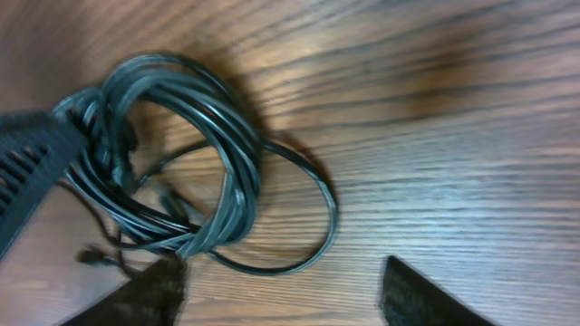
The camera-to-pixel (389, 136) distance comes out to 12.7 centimeters.
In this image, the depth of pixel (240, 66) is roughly 13.9 centimeters.
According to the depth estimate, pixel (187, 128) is 16.7 centimeters from the camera.
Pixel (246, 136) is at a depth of 14.1 centimeters.
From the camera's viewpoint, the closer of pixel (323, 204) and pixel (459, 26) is pixel (459, 26).
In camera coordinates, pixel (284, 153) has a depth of 14.7 centimeters.
